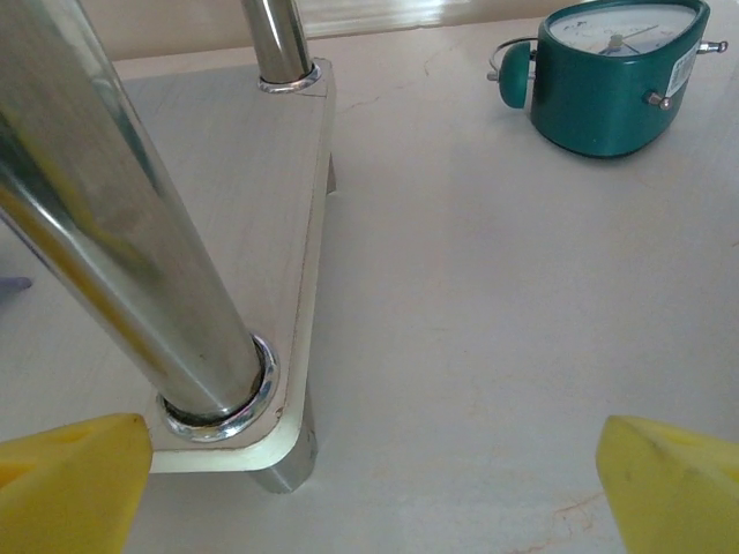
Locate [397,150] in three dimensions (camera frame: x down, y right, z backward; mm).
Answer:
(-78, 19, -279)

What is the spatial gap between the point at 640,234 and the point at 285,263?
172 millimetres

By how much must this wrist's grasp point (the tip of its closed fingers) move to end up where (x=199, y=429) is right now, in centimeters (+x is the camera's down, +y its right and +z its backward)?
(0.2, -4.1, -1.1)

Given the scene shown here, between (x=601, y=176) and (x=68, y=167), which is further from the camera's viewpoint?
(x=601, y=176)

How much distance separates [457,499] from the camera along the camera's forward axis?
0.15 metres

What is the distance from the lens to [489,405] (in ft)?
0.56

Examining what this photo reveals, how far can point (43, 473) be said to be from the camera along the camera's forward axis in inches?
2.64

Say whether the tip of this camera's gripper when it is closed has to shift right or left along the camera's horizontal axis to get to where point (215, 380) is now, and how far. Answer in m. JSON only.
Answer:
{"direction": "left", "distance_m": 0.032}

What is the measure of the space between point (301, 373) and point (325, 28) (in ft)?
1.24

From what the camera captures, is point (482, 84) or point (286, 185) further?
point (482, 84)

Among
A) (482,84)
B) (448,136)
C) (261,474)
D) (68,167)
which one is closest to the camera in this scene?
(68,167)

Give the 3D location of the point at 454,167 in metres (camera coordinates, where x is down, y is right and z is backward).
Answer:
(-0.063, 0.050, -0.261)

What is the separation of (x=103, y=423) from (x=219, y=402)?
2.2cm

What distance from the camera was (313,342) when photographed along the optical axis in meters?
0.20

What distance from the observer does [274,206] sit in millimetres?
157

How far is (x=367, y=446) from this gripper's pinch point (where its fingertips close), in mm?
77

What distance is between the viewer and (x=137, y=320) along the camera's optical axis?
0.08m

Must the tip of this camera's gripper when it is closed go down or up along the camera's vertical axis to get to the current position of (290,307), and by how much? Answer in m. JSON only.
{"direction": "up", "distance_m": 0.025}

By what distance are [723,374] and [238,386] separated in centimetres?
17.5

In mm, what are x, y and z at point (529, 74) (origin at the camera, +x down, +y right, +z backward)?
(-117, 94, -260)

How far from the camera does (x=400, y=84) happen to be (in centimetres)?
33.0

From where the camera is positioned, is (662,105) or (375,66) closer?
(662,105)

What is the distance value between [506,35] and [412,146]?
0.536 feet

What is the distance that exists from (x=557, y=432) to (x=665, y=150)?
0.600ft

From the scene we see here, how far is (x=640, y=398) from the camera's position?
164 millimetres

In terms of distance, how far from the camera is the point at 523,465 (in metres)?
0.15

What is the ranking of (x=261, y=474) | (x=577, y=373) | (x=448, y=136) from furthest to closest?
(x=448, y=136) > (x=577, y=373) > (x=261, y=474)
